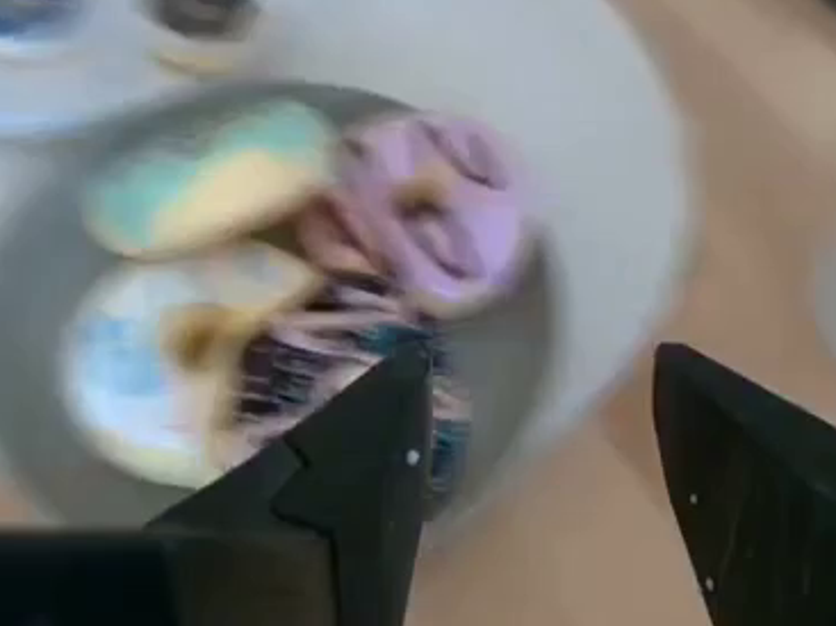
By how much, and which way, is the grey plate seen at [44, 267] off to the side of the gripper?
16.1 cm to the left
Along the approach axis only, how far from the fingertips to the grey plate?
13.5 cm
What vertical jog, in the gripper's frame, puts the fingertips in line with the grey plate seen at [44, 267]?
3.5 cm down
